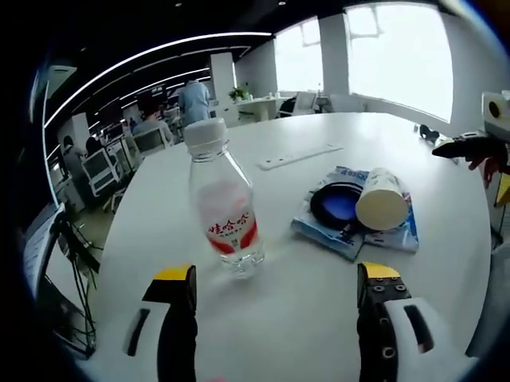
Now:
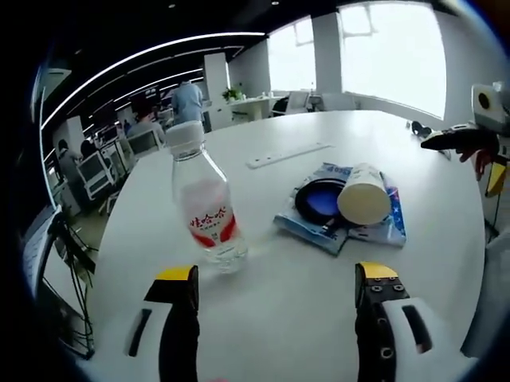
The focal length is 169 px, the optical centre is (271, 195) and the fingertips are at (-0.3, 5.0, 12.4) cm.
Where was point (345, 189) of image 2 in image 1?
[364, 195]
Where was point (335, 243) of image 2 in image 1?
[353, 249]
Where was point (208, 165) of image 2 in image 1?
[230, 167]
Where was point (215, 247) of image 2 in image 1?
[234, 254]
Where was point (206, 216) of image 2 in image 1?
[228, 222]
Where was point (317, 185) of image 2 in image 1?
[332, 189]
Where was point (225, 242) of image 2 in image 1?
[245, 248]
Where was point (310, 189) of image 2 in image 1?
[326, 193]
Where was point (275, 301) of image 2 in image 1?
[292, 306]
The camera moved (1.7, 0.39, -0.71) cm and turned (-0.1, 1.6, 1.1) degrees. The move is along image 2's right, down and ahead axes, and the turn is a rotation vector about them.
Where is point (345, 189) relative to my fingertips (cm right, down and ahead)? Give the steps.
Match in image 1: (364, 195)
Lens distortion: too large to triangulate
Depth ≈ 19.8 cm
Right of the camera ≈ 9.3 cm
Down from the camera ≈ -0.8 cm
Offset = (right, down, depth) − fingertips = (9.3, -0.8, 19.8) − (-0.3, 5.0, 12.4) = (9.6, -5.8, 7.4) cm
Between the fingers? no
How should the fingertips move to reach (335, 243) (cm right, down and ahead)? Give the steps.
Match in image 1: (353, 249)
Lens distortion: too large to triangulate
Depth ≈ 20.4 cm
Right of the camera ≈ 8.4 cm
Down from the camera ≈ 6.4 cm
Offset = (right, down, depth) − fingertips = (8.4, 6.4, 20.4) − (-0.3, 5.0, 12.4) = (8.7, 1.4, 8.0) cm
Between the fingers? no
